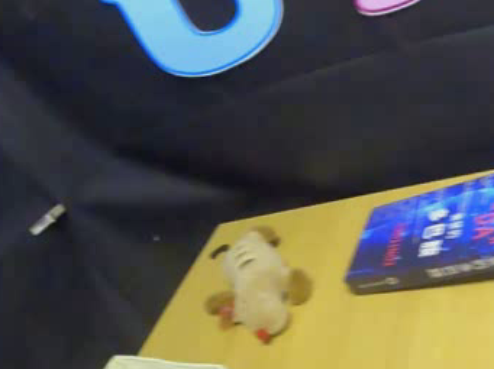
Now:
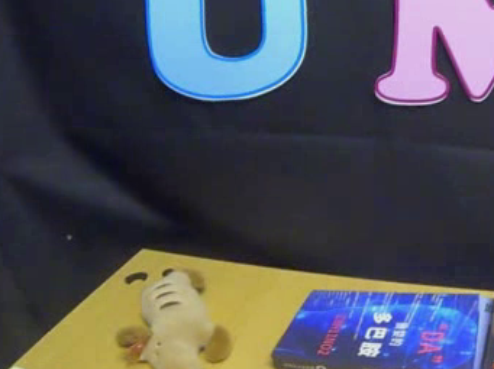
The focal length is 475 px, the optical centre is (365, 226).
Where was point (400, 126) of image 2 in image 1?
[398, 32]
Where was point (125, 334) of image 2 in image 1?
[211, 302]
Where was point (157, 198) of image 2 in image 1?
[217, 175]
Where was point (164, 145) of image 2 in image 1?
[200, 125]
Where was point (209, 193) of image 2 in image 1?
[258, 153]
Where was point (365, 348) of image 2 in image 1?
[426, 248]
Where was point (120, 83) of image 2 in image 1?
[136, 88]
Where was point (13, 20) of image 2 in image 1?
[20, 72]
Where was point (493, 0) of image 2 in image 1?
out of view
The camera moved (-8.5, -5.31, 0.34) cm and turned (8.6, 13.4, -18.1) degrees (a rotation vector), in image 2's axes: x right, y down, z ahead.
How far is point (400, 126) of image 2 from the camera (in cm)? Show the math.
Same point in image 1: (398, 32)
Lens distortion: too large to triangulate
Estimated depth ~ 77.1 cm
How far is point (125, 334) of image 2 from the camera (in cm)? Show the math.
Same point in image 1: (211, 302)
Lens distortion: too large to triangulate
Estimated depth ~ 57.5 cm
